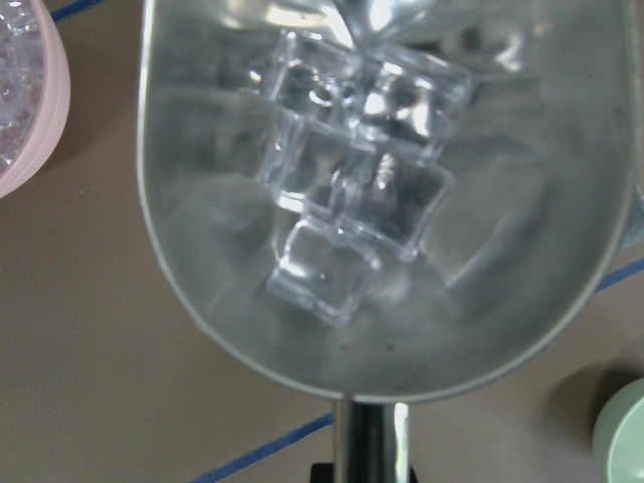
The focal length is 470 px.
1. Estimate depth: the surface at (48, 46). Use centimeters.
28.1
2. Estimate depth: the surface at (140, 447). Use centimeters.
39.0
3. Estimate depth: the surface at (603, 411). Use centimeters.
38.4
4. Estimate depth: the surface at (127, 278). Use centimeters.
38.2
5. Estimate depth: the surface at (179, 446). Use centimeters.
39.1
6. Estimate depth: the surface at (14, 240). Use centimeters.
37.6
